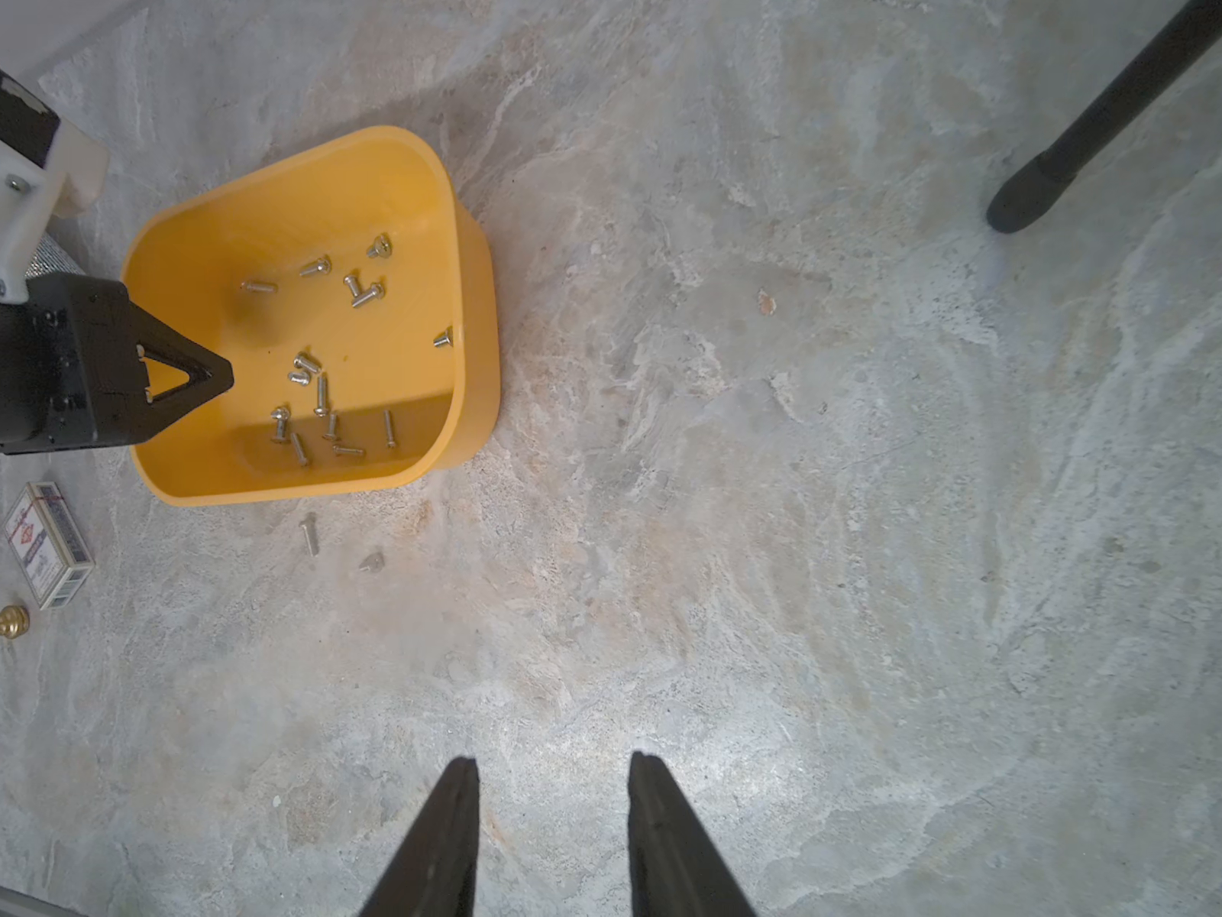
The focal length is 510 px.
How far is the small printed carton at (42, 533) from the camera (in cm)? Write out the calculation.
Physical span: about 10.2 cm
Edges: (22, 490), (72, 596)
Span in pixels = sqrt((72 - 22)^2 + (596 - 490)^2) = 117 px
Depth = focal length * physical span / span in pixels = 510 * 10.2 / 117 = 44.5 cm
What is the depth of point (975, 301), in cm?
22.1
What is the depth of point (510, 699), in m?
0.31
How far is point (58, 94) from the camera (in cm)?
45.6
